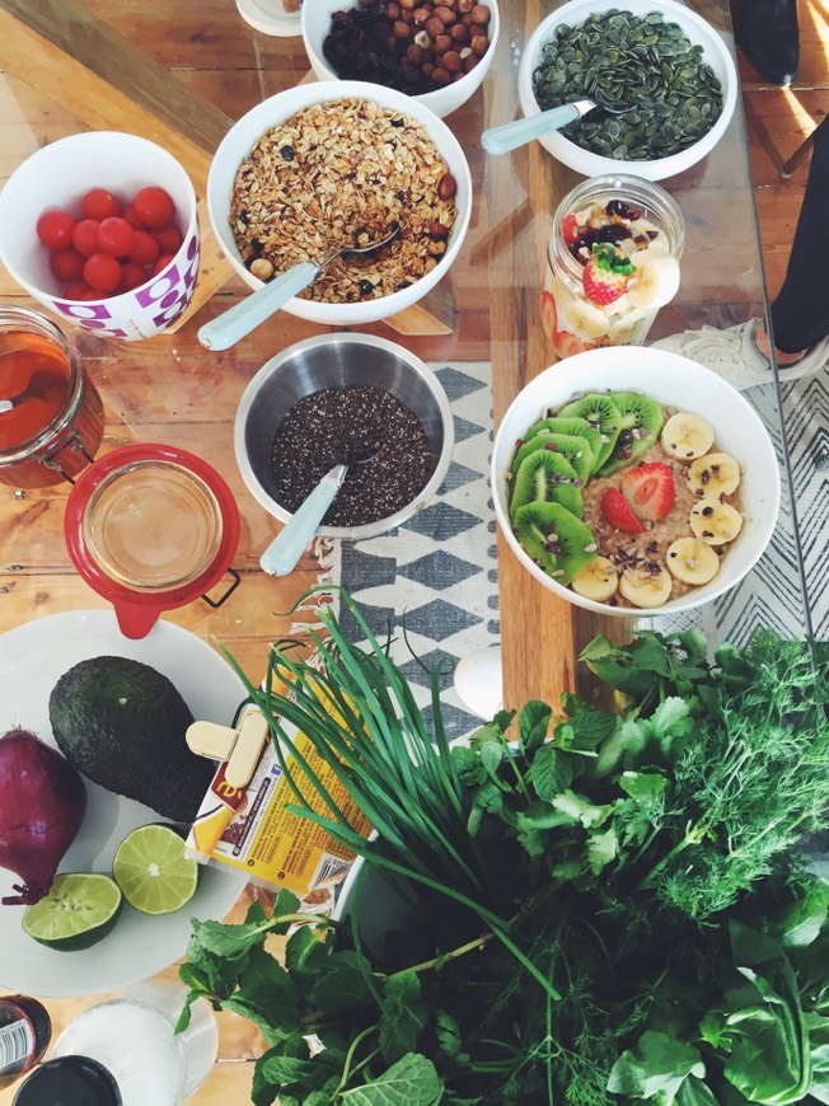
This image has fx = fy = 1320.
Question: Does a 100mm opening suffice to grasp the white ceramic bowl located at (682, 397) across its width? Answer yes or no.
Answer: no

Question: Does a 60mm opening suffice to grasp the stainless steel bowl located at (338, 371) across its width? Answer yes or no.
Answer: no

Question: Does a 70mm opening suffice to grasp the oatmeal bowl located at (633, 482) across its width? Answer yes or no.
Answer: no

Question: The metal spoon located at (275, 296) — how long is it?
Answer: 127mm

